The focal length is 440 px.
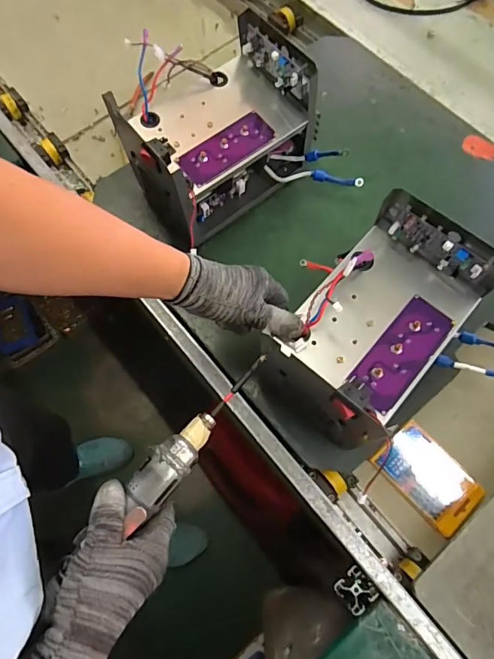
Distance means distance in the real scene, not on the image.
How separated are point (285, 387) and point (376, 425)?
203mm

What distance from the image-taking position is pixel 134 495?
1.307ft

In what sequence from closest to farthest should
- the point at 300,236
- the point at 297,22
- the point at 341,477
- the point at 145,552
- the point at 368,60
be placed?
the point at 145,552, the point at 341,477, the point at 300,236, the point at 368,60, the point at 297,22

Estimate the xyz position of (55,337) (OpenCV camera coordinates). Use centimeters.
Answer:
(-61.1, 2.6, 137.5)

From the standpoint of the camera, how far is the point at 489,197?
2.319ft

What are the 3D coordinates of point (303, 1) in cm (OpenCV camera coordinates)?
(11.3, -66.3, 89.3)

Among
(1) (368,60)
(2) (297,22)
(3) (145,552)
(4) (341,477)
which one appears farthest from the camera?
(2) (297,22)

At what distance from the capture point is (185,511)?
1242 millimetres

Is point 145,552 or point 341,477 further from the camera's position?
point 341,477

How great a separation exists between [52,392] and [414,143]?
1.176m

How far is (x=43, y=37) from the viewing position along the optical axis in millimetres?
962

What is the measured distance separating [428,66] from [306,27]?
0.266m

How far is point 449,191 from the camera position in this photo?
0.712 m

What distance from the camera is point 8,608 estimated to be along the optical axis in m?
0.322

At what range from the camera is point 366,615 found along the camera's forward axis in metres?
0.521

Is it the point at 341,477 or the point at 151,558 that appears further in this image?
the point at 341,477

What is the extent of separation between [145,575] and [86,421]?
1.039 meters

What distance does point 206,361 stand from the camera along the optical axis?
0.613 metres

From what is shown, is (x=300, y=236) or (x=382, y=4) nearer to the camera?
(x=300, y=236)

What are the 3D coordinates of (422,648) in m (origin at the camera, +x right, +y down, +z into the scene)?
(0.199, 0.364, 0.506)

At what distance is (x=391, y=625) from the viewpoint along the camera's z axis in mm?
515

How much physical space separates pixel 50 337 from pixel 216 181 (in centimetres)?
101.1

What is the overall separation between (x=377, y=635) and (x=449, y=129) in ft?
2.519
